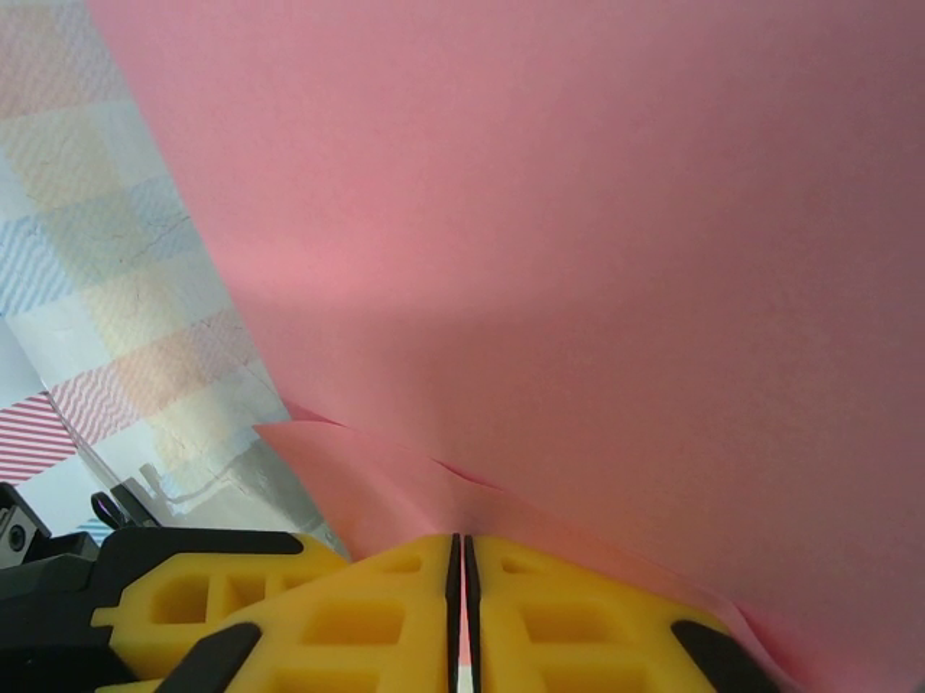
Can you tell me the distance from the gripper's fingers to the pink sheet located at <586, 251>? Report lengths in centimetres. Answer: 6.0 centimeters
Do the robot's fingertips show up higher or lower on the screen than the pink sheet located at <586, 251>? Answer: lower
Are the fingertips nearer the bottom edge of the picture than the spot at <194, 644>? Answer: no
